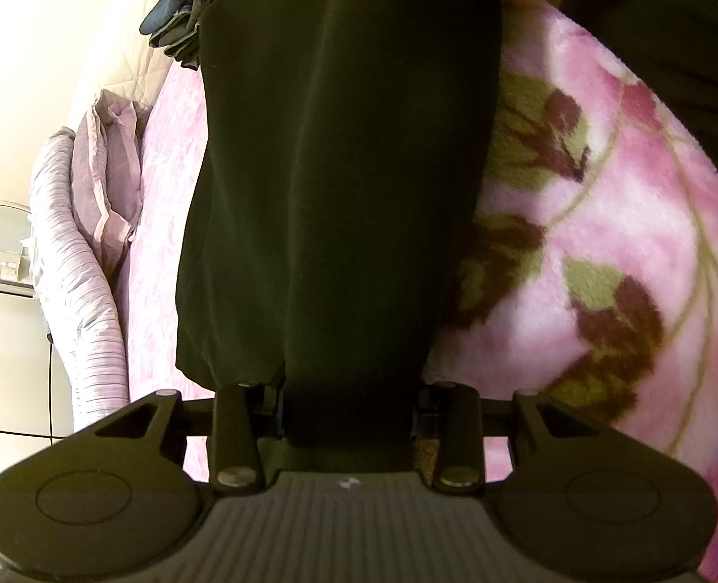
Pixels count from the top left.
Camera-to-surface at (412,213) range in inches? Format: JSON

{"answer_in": 4.8}

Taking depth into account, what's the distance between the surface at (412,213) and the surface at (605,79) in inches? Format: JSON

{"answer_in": 4.3}

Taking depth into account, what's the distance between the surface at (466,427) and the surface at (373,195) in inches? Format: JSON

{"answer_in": 3.0}

